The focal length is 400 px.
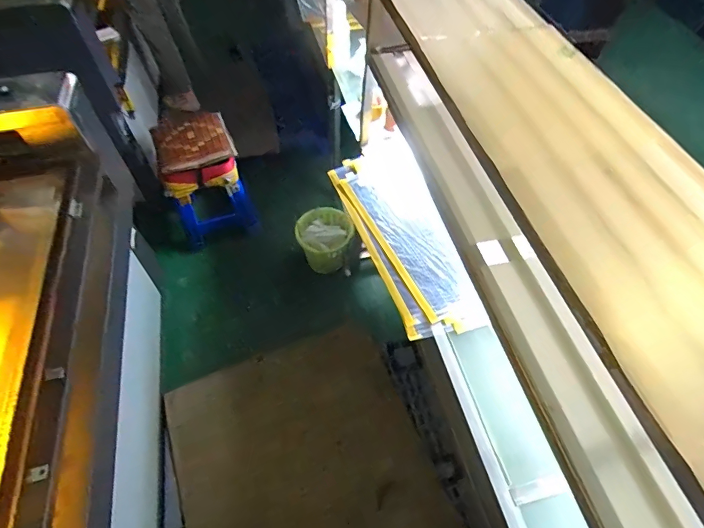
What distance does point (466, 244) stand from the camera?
0.752 meters

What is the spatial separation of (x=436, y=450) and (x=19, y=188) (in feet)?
4.814

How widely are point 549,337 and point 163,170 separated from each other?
1.639m

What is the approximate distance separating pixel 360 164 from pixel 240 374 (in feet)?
2.966

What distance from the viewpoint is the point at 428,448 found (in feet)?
4.617

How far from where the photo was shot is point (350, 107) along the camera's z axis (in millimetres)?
1551

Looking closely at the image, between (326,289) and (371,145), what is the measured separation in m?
0.782

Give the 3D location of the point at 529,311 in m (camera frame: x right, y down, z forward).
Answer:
(0.300, 0.080, 0.684)

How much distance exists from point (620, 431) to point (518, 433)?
33.3cm

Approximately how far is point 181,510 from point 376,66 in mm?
1505

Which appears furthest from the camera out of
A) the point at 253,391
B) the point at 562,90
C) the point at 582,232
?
the point at 253,391

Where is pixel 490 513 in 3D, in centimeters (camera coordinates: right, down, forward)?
(43.4, 78.1, 126.3)

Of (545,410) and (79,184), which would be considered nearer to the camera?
(545,410)

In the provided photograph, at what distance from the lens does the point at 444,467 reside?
1.369 meters

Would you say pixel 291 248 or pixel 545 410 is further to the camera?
pixel 291 248

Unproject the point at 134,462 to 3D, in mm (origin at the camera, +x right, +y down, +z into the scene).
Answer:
(-589, 539, 1095)

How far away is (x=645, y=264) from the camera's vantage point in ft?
1.739

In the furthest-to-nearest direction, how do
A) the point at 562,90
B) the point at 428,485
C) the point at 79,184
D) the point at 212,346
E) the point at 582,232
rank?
the point at 212,346, the point at 428,485, the point at 79,184, the point at 562,90, the point at 582,232

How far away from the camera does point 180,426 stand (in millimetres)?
1440

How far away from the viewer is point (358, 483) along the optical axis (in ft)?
4.592

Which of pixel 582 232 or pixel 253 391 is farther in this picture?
pixel 253 391

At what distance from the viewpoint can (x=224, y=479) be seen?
4.555ft

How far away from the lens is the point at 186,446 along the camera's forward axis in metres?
1.415
